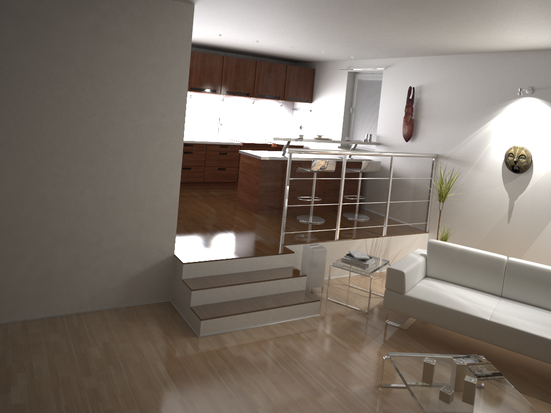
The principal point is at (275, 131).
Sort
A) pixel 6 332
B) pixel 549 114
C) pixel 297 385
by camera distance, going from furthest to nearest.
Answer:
1. pixel 549 114
2. pixel 6 332
3. pixel 297 385

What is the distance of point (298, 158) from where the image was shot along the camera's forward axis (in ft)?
21.7

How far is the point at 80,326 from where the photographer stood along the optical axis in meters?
3.86

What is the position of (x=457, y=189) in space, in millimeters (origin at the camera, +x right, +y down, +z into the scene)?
(2288, 734, 5918)

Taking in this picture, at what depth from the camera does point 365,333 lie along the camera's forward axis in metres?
4.20

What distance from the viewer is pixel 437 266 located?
15.2 ft

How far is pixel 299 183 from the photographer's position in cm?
669

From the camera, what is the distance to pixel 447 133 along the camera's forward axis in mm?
6095

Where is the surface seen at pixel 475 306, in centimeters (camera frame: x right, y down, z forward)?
(170, 149, 401)

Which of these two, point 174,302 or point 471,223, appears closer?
point 174,302

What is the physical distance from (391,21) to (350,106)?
3773 millimetres

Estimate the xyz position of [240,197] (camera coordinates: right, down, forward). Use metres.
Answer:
(-0.50, 0.95, 6.81)

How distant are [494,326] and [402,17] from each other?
8.68 ft

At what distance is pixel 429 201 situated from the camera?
20.5 ft

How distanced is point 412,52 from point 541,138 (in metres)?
1.90

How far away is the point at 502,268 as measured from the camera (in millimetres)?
4337

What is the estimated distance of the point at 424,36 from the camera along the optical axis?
489 centimetres

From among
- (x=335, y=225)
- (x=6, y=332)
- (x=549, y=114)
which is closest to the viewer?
(x=6, y=332)

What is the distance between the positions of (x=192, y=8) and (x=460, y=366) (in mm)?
3528

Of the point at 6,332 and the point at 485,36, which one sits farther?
the point at 485,36

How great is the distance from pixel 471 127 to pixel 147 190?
3916mm

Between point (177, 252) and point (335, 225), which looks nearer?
point (177, 252)

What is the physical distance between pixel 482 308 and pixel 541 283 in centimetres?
63
